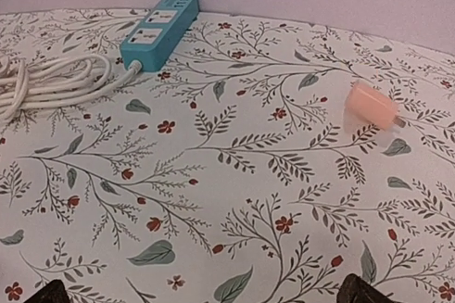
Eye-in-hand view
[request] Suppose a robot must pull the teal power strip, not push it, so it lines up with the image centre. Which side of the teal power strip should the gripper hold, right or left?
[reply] right
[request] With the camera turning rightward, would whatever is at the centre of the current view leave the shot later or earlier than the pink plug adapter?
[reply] earlier
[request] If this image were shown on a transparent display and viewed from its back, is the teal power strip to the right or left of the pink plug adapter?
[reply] right
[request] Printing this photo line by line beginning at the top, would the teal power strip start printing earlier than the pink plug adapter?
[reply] yes
